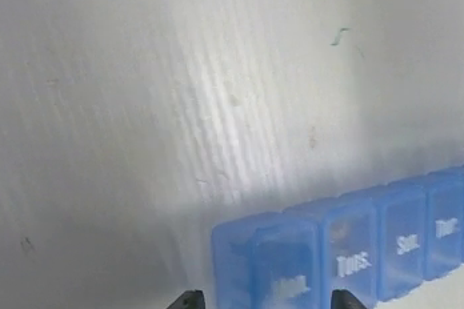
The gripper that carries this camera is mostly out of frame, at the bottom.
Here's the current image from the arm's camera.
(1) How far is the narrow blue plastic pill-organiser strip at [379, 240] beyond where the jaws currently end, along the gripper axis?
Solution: That'd be 30 millimetres.
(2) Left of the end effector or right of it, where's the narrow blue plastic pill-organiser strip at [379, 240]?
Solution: Right, I think.
